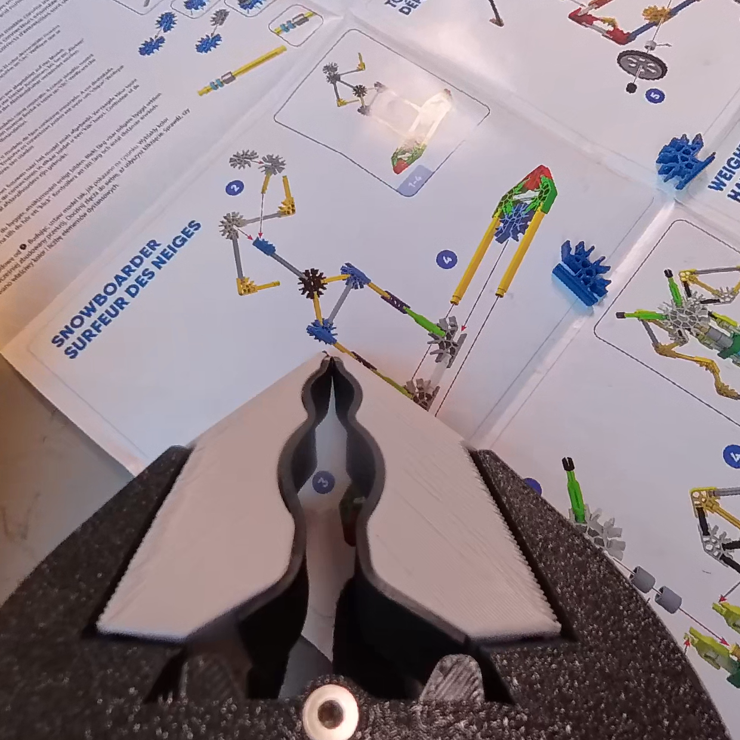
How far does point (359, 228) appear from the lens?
0.174 metres

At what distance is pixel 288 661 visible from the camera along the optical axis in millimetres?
125

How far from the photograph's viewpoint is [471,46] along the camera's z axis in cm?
20.4

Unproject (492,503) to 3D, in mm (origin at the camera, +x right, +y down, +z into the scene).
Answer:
(21, 24, 84)

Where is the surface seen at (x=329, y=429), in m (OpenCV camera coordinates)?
(-0.014, 0.019, 0.147)

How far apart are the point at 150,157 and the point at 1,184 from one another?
57 millimetres

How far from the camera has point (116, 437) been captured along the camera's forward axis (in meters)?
0.146

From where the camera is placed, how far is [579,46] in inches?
8.04

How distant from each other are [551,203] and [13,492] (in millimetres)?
202

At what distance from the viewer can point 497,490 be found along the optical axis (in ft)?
0.286

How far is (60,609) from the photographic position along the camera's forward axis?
0.061m

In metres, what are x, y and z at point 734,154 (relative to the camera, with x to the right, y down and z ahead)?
(0.127, -0.074, 0.186)

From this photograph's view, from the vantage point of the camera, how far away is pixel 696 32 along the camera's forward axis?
0.678 feet

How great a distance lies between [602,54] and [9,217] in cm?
23.3

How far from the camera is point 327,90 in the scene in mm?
197
